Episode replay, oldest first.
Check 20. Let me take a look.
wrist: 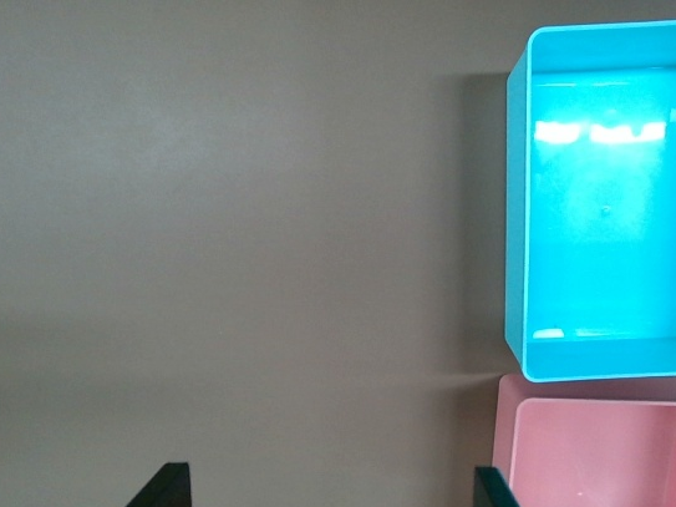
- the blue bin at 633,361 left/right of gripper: right
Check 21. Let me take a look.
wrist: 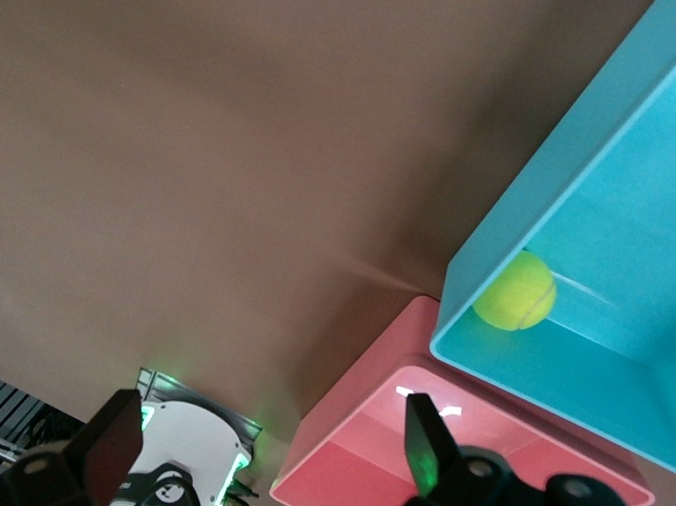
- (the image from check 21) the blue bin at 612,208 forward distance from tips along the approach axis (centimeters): 21
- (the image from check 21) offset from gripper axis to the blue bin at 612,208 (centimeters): right by 27 and up by 6
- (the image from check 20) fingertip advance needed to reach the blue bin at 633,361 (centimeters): 33
